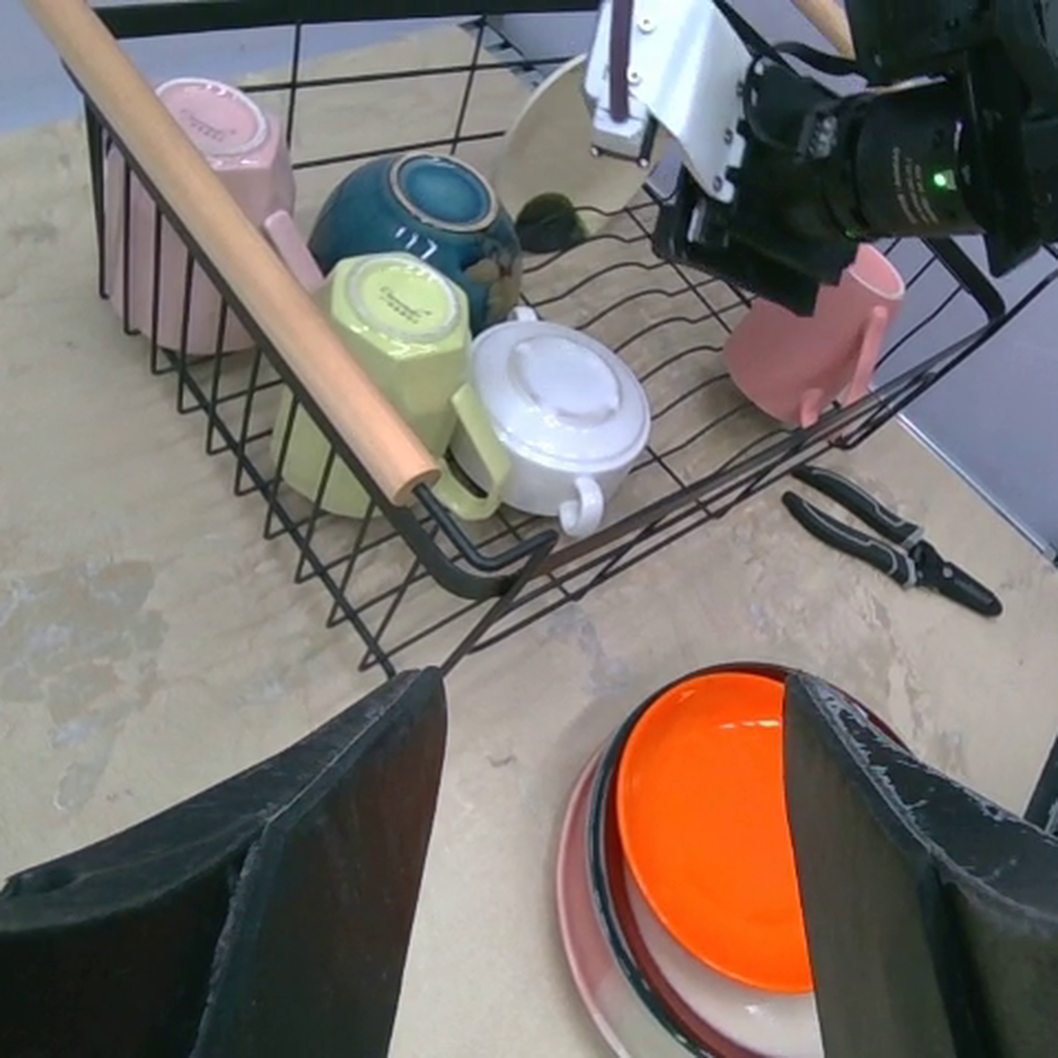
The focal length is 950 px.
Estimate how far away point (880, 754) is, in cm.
10.5
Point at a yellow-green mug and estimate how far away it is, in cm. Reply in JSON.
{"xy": [389, 298], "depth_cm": 40.7}
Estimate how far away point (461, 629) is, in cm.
49.0
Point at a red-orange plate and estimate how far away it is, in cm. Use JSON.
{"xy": [702, 810], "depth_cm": 45.0}
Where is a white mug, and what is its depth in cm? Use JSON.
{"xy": [565, 397], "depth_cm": 49.6}
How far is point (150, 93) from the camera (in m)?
0.323
